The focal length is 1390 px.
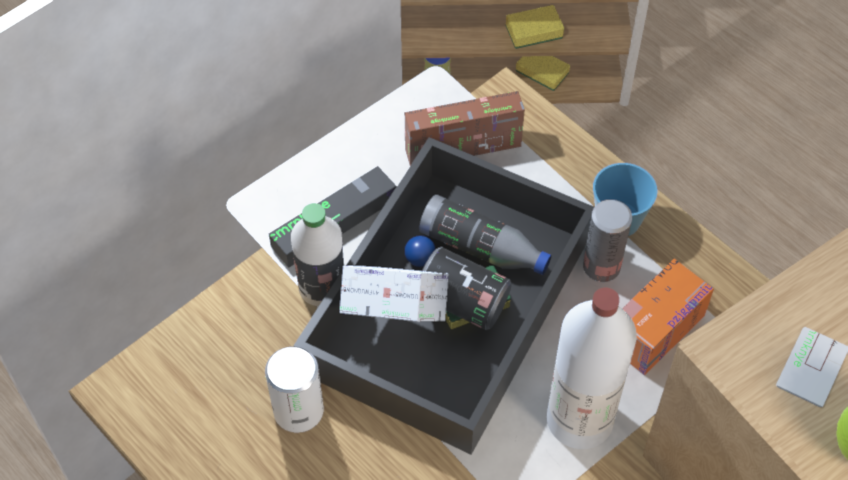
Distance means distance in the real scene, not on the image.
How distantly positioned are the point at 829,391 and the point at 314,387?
0.620m

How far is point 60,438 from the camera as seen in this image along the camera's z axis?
2439mm

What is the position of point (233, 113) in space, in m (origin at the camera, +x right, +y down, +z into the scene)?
(-0.299, -0.198, 2.172)

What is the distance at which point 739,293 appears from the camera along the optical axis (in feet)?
6.320

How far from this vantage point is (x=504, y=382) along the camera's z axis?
1802mm

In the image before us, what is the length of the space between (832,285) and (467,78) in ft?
5.764

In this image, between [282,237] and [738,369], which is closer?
[738,369]

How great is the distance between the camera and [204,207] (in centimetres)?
228.8

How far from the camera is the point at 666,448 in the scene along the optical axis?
1717 millimetres

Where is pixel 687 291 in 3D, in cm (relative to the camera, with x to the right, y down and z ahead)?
(35.0, 6.8, 184.1)

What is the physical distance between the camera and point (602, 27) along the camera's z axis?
10.203ft

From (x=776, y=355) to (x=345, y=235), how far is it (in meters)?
0.681

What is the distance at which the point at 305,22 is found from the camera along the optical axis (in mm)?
2152

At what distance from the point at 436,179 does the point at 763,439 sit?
71.0cm

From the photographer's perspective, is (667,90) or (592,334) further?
(667,90)

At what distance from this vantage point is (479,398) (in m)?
1.835

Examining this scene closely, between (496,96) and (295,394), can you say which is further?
(496,96)
